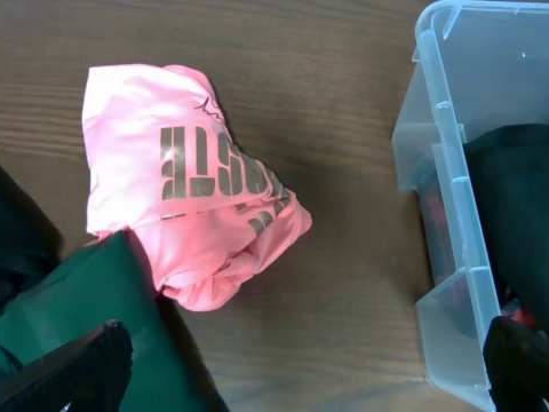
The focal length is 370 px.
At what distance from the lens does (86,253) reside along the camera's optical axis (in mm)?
276

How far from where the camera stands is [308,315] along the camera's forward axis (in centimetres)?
30.2

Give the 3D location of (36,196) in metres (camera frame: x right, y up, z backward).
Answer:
(-0.208, 0.009, -0.339)

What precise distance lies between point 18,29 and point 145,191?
0.884 feet

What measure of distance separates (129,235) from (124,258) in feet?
0.070

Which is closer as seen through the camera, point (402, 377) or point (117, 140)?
point (402, 377)

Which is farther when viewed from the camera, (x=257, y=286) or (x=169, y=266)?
(x=257, y=286)

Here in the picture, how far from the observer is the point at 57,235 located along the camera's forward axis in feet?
1.069

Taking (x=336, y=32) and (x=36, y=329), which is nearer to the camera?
(x=36, y=329)

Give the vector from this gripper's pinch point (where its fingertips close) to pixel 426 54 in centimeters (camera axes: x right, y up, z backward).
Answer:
(8.9, 12.9, -13.1)

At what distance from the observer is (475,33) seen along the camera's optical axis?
0.831 feet

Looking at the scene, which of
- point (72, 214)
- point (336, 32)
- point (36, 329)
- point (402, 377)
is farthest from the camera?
point (336, 32)

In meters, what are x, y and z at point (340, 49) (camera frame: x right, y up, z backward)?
(0.072, 0.171, -0.401)

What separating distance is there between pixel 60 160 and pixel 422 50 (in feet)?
1.047

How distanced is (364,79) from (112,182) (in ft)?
0.869

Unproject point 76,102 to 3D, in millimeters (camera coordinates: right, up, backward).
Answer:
(-193, 101, -374)

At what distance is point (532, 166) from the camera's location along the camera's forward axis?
9.59 inches

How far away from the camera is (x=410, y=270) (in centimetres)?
31.6

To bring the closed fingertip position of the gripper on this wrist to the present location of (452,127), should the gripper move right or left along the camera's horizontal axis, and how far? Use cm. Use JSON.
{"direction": "right", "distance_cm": 9.4}

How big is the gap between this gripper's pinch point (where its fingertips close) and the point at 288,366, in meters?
0.214

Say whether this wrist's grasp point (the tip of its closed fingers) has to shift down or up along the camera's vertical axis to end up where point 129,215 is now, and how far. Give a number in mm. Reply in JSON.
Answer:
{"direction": "up", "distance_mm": 26}

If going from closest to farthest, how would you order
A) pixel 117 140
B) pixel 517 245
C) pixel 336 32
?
1. pixel 517 245
2. pixel 117 140
3. pixel 336 32

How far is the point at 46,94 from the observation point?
0.377 meters

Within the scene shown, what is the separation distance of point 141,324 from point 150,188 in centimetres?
10.0

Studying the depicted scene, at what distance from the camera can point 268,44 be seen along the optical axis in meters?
0.403

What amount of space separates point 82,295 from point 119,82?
0.575 feet

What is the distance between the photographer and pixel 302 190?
0.342 meters
